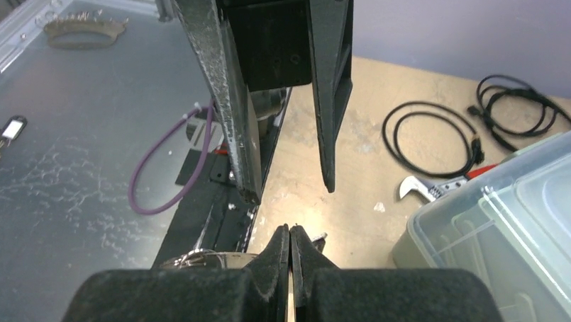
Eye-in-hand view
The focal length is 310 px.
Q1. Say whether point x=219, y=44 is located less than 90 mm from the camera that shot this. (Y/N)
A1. N

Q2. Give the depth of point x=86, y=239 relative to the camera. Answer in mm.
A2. Roughly 414 mm

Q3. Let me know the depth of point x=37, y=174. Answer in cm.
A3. Roughly 46.1 cm

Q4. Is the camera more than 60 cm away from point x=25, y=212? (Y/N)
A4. N

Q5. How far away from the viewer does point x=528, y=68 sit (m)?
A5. Roughly 0.599 m

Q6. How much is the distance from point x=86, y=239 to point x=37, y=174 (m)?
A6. Roughly 0.140 m

